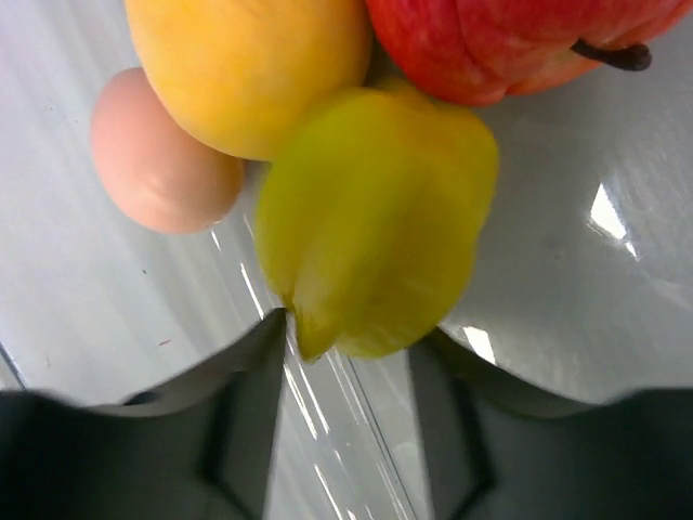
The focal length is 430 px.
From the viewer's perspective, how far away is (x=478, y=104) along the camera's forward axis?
9.5 cm

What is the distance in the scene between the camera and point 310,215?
0.091m

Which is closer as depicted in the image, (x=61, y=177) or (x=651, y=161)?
(x=651, y=161)

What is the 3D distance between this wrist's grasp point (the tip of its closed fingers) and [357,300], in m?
0.059

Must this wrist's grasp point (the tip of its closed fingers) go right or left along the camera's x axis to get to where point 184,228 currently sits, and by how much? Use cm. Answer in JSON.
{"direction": "left", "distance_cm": 5.5}

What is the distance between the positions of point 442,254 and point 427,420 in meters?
0.048

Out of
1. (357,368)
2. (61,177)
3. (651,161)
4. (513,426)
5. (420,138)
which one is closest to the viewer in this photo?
(513,426)

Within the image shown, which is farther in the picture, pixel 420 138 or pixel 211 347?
pixel 211 347

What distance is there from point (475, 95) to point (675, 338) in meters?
0.099

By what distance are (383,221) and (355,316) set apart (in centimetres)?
2.3

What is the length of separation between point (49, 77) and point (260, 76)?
162 mm

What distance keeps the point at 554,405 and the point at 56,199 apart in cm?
24.7

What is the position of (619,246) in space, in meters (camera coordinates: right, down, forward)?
(0.079, -0.005, 0.123)

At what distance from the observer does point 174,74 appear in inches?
3.67

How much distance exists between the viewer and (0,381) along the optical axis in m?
0.325

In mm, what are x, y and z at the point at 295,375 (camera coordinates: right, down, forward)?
(-26, 51, 195)

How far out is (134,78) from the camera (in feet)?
0.424

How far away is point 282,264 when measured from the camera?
0.099 meters

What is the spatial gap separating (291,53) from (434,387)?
81mm

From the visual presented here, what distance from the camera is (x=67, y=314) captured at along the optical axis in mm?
255

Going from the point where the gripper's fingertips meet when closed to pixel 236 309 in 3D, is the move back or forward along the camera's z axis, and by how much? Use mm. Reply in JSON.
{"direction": "forward", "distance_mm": 46}

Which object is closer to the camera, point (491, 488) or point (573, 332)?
point (491, 488)

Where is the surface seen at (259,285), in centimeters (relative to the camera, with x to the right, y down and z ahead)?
(-4.0, 0.9, 18.4)

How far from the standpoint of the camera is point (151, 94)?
4.95 inches

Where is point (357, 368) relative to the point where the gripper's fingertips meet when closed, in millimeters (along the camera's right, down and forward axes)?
(5, 24, 29)

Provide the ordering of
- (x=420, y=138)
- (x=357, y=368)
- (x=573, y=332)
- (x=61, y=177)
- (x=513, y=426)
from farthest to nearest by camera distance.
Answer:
1. (x=61, y=177)
2. (x=357, y=368)
3. (x=573, y=332)
4. (x=420, y=138)
5. (x=513, y=426)

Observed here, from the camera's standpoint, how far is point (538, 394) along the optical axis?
0.076 meters
